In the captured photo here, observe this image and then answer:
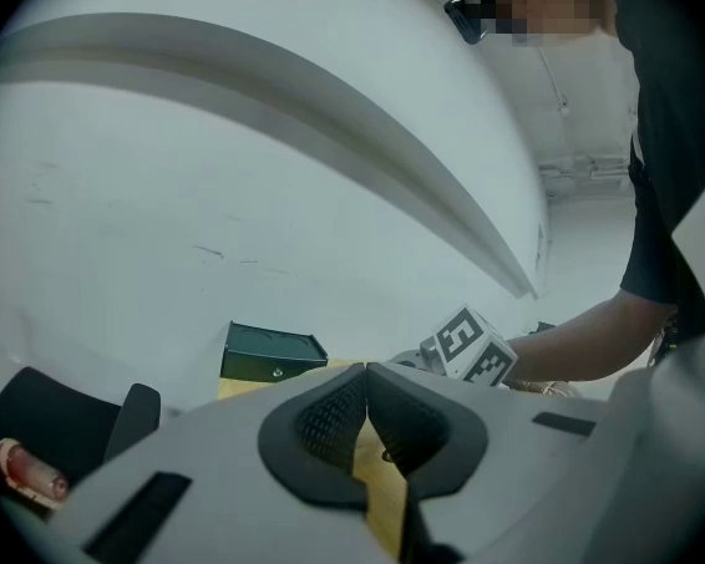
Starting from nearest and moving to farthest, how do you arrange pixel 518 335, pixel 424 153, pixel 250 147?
1. pixel 250 147
2. pixel 424 153
3. pixel 518 335

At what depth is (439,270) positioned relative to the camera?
84.5 cm

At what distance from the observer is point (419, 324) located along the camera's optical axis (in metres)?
0.823

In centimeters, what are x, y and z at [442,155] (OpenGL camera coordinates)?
(30.6, 43.4, -52.5)

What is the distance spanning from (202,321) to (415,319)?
77.5cm

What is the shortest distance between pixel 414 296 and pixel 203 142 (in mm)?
882

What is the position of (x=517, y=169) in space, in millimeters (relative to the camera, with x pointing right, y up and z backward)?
(1276, 864, -1018)

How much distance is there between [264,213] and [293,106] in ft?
1.127

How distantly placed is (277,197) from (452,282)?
898 mm

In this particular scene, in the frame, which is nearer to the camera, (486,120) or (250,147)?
(250,147)

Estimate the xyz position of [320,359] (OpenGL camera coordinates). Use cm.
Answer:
(-8.0, -19.4, -45.1)

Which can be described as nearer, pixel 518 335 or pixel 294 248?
pixel 294 248

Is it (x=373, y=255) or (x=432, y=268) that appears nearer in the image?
(x=373, y=255)

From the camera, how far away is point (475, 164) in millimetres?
646

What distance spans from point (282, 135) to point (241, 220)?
10.57 inches

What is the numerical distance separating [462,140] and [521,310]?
2.226 meters

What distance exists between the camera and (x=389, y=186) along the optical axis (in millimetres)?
631

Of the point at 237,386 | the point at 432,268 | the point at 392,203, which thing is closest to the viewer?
the point at 237,386

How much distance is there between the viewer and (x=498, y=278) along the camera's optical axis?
129.7 centimetres

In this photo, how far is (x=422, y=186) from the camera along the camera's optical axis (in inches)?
27.73

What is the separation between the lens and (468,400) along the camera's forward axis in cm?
6.3

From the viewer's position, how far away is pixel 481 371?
6.26 inches

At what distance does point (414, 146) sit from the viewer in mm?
496
